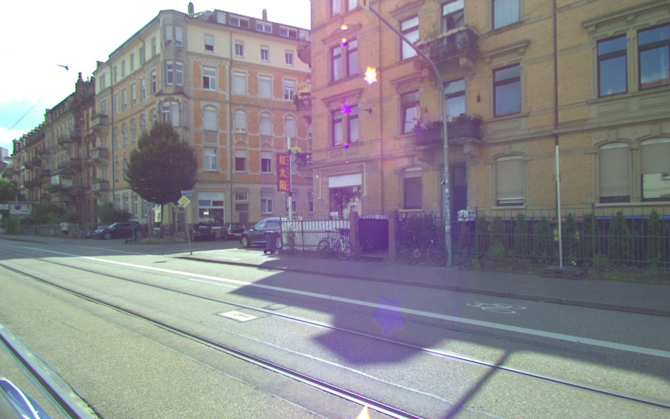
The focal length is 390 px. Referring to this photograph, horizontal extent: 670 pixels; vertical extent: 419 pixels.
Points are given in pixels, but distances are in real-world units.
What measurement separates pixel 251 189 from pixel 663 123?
3284cm

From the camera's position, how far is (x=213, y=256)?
55.3ft

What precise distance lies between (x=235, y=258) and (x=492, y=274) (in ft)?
32.6

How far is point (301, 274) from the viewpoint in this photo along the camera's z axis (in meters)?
11.4

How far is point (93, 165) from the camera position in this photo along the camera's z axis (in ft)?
165

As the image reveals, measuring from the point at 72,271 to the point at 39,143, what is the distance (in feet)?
240

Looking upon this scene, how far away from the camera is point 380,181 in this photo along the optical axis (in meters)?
20.1

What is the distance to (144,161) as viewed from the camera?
29291 millimetres

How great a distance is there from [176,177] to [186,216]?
741cm

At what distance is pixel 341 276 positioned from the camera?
34.8ft

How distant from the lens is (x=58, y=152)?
203 feet

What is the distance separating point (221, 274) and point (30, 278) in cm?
528

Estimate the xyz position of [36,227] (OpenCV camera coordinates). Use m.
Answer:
(-33.52, 1.95, 45.07)

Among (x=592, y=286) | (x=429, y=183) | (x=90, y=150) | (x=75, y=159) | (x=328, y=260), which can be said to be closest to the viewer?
(x=592, y=286)

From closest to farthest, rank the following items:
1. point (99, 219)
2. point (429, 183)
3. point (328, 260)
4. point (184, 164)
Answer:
point (328, 260) → point (429, 183) → point (184, 164) → point (99, 219)

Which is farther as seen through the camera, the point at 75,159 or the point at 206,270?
the point at 75,159

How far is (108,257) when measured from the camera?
1798 centimetres

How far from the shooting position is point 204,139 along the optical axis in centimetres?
3766

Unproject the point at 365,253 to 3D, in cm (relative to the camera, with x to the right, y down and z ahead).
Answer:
(111, 152, 1402)

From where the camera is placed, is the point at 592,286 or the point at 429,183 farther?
the point at 429,183

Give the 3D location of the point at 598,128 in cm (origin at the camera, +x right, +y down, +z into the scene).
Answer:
(930, -277, 1366)

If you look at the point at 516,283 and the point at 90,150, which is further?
the point at 90,150

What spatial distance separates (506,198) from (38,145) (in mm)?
81280
